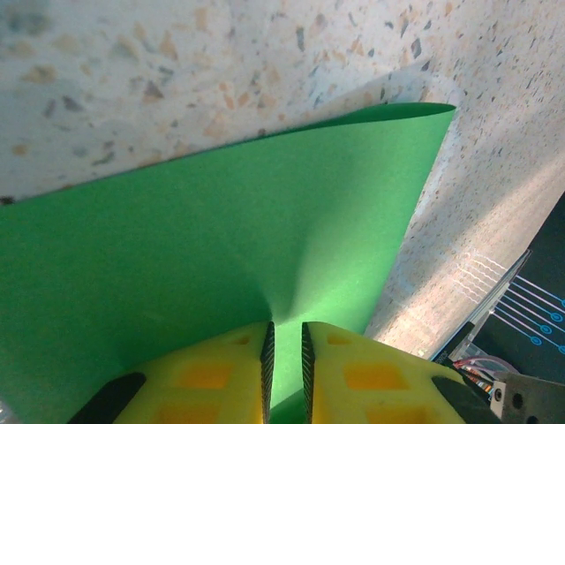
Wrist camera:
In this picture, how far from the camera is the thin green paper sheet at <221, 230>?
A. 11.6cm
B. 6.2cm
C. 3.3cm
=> B.
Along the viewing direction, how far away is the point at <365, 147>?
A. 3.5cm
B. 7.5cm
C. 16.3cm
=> B.
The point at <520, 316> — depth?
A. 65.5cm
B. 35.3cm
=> A.
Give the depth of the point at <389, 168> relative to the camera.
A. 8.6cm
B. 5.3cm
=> A.
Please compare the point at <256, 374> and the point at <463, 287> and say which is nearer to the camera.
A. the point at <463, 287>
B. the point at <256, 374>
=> B.
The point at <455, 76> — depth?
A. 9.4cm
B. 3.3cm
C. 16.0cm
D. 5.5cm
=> A.
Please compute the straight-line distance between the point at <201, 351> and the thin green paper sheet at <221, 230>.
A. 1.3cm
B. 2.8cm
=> B.
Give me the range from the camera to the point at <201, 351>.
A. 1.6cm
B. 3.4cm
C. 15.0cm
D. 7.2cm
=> D.
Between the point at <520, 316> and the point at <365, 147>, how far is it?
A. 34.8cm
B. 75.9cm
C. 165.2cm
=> B.
